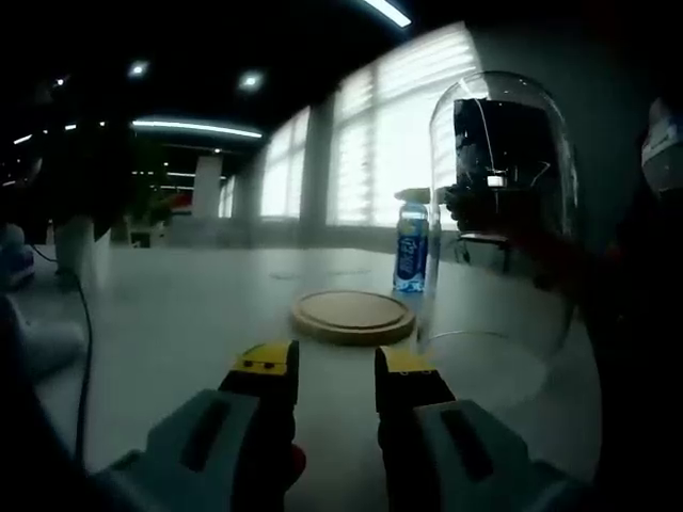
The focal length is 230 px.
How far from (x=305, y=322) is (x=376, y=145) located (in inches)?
75.34

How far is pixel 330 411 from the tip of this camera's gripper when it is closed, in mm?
67

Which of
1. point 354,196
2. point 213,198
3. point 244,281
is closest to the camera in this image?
point 244,281

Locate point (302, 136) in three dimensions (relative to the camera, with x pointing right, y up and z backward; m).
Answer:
(-0.644, 1.592, -2.821)

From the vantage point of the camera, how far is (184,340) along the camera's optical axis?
0.192m

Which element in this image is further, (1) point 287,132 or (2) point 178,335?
(1) point 287,132

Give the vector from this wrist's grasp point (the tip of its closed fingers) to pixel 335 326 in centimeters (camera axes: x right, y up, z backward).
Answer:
(-1.3, -3.9, -13.0)

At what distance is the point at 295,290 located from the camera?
485 millimetres

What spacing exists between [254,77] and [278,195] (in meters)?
1.846

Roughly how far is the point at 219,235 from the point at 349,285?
833 millimetres

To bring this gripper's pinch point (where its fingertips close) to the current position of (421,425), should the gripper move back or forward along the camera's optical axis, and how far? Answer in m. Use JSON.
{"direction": "back", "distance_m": 0.071}

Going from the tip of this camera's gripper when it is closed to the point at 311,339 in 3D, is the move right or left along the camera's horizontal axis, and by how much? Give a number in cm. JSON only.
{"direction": "left", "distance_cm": 4.2}

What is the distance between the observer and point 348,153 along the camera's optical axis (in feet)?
6.992

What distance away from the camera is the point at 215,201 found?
417.3cm

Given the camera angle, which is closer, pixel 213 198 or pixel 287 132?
pixel 287 132

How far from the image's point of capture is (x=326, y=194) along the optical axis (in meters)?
2.421

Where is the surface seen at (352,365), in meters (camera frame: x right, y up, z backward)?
(0.004, -0.113, -0.203)

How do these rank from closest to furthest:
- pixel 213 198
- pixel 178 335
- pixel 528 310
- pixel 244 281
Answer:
pixel 178 335 < pixel 528 310 < pixel 244 281 < pixel 213 198

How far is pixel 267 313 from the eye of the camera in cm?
32.9

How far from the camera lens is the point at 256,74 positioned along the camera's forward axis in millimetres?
2059

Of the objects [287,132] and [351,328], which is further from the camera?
[287,132]

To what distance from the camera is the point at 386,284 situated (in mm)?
605

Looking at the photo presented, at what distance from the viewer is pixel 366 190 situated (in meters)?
1.967

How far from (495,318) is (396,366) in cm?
31.7

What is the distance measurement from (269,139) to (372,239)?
3.093m

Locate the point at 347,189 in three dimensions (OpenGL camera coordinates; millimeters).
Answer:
(-15, 596, -2155)

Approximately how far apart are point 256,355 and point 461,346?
24.1 cm
